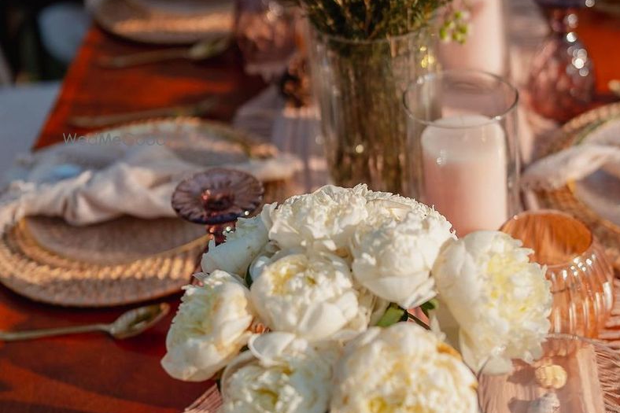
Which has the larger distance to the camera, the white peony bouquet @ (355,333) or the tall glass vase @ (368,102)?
tall glass vase

